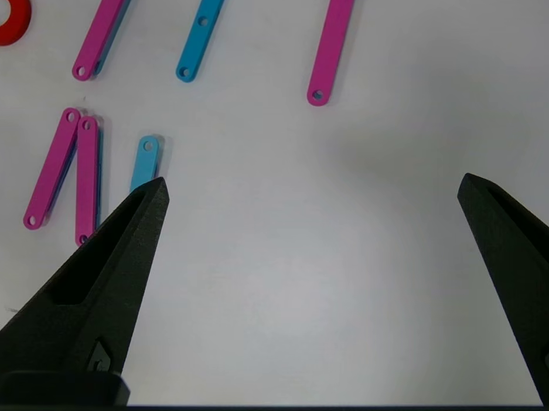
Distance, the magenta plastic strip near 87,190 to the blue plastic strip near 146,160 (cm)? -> 6.9 cm
